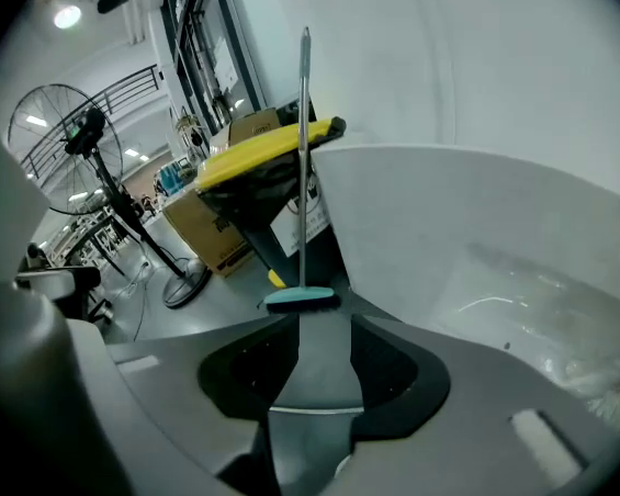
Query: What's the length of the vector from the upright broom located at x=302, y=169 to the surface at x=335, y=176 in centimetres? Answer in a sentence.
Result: Taking depth into account, the upright broom located at x=302, y=169 and the surface at x=335, y=176 are 9.0 cm apart.
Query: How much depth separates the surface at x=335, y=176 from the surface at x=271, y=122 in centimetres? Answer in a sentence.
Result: Compared with the surface at x=335, y=176, the surface at x=271, y=122 is farther from the lens by 43.9 cm.
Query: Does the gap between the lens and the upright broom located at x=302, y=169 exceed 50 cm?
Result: no
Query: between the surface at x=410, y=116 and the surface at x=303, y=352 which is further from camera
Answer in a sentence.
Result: Looking at the surface at x=410, y=116 and the surface at x=303, y=352, the one further back is the surface at x=303, y=352.
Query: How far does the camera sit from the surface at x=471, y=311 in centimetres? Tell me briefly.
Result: The surface at x=471, y=311 sits 22.4 cm from the camera.
